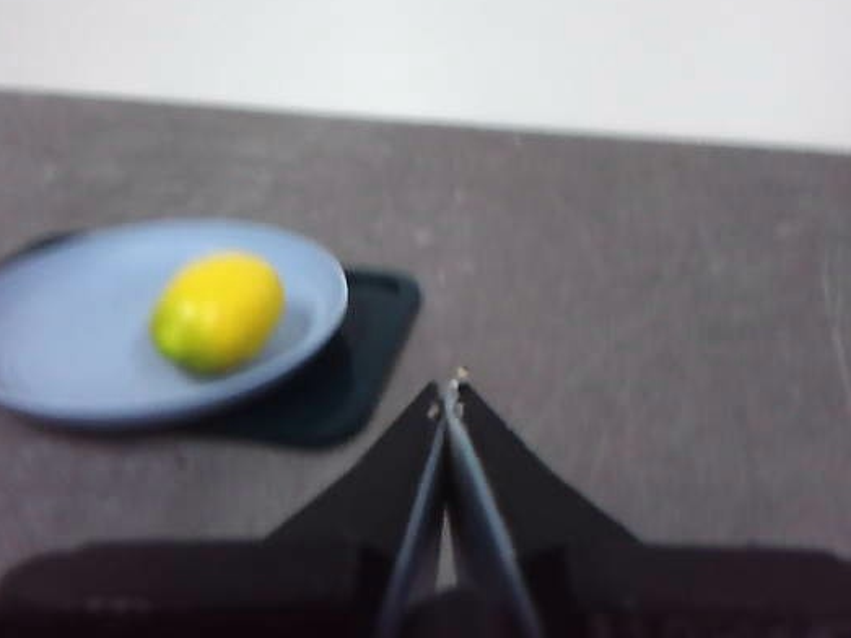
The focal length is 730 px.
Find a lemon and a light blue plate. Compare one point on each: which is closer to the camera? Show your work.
Lemon: pixel (218, 310), depth: about 35.6 cm
Light blue plate: pixel (49, 339), depth: about 40.3 cm
Comparison: 35.6 < 40.3
Closer: lemon
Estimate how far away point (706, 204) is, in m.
0.62
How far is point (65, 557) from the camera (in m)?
0.06
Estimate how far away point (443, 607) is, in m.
0.11
